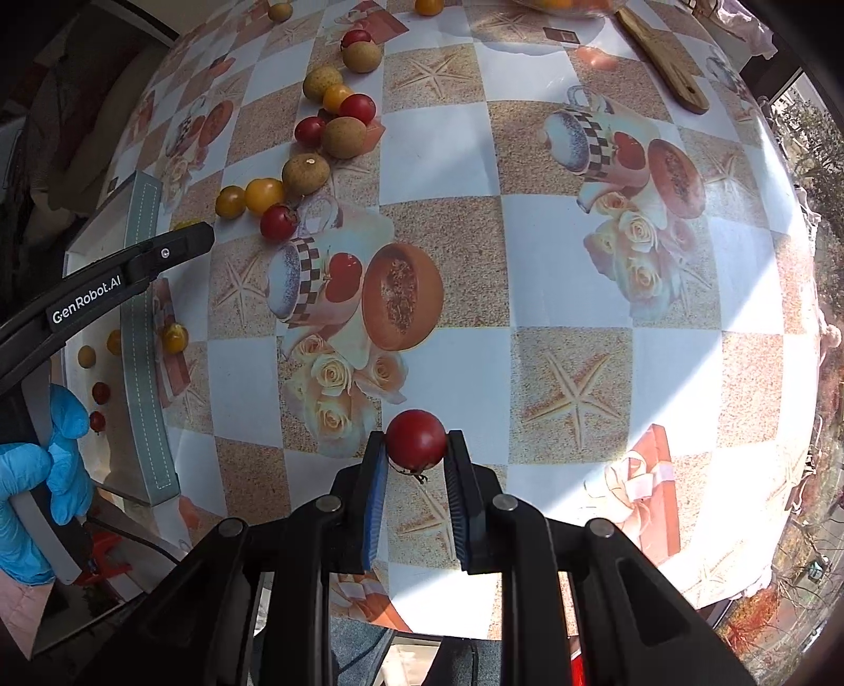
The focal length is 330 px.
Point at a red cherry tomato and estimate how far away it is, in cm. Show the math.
Position in the image: (414, 439)
Edge pixels: (403, 467), (429, 413)
Apparent span = √((429 − 403)² + (467 − 413)²) = 60 px
Real span ≈ 2.1 cm
Depth = focal length × real span ÷ apparent span = 330 × 2.1 ÷ 60 = 11.6 cm
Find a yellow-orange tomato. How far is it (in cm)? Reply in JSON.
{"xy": [262, 191], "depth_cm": 15.1}
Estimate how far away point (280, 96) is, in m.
0.170
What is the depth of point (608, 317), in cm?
13.4
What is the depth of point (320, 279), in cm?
16.6
